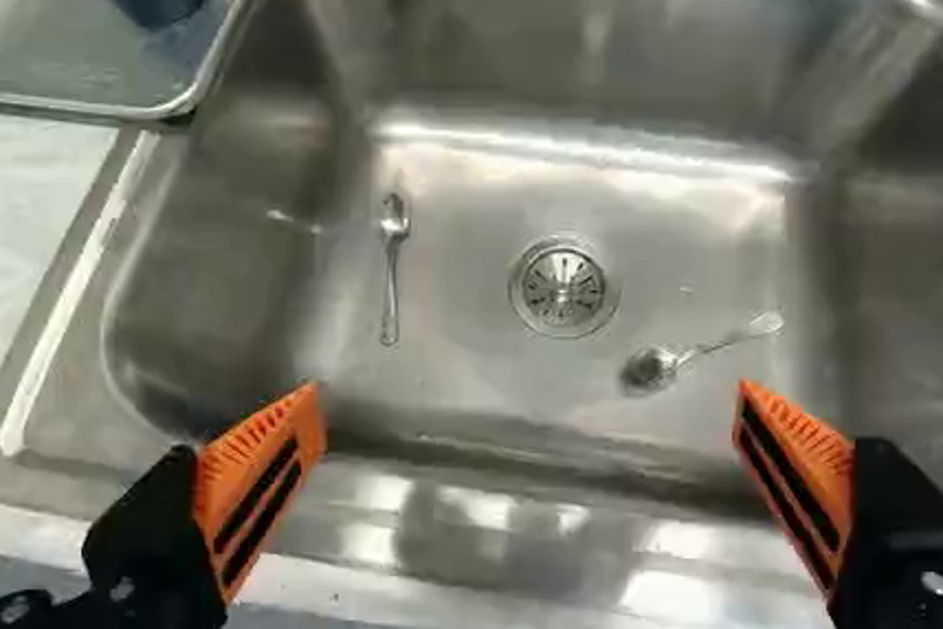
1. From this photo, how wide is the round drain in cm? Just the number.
9.7
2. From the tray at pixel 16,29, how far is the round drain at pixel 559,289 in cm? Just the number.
49.0
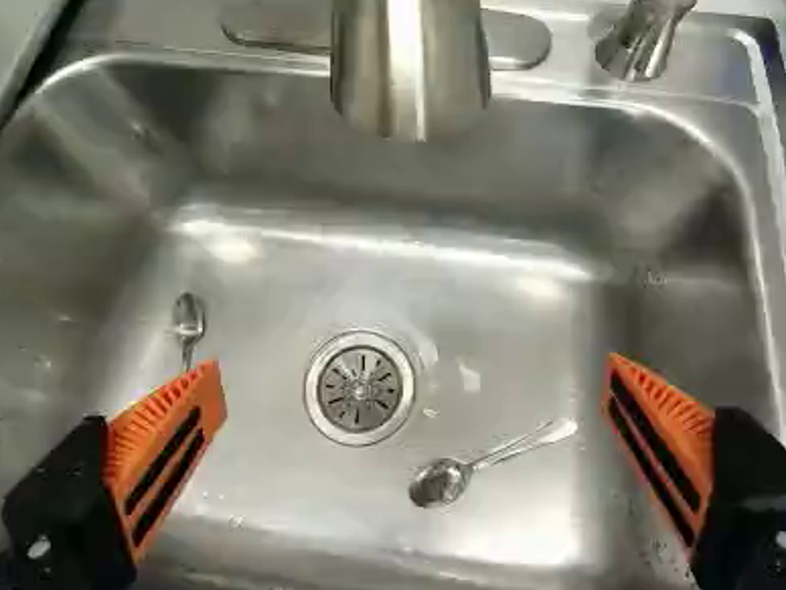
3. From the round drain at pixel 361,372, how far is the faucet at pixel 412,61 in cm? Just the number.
40.6
